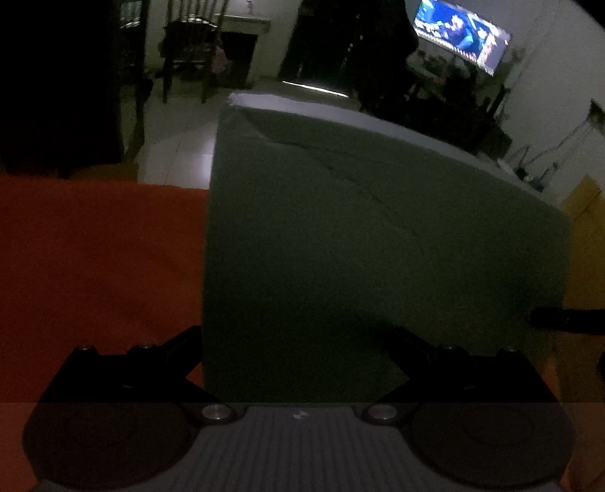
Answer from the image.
Q1. The spot at x=493, y=97 — depth? Answer in a sentence.
A1. It's 1.19 m away.

Q2. Please tell me the depth of the orange cloth @ x=94, y=257 as seen from the camera. Answer in a sentence.
A2. That's 0.42 m.

Q3. Is the spot at x=500, y=72 more distant from the camera than 0.58 m? Answer yes or no.
A3. Yes.

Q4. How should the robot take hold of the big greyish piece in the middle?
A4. Pinch it gently by an edge or corner and lift slowly so it doesn't bunch up or drag.

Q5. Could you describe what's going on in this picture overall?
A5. A two-fingered gripper hovers at the bottom of a dim room, facing a large greyish, flat piece that looks like fabric, lying over a reddish-orange surface. In the background there is a chair on a pale floor, a dark doorway with light showing beneath it, and a glowing display.

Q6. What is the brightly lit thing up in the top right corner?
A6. A lit screen

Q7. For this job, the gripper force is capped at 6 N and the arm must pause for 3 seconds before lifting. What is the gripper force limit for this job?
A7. 6 N

Q8. Is the spot at x=159, y=168 more than 0.6 m from where the picture was taken? Answer yes or no.
A8. Yes.

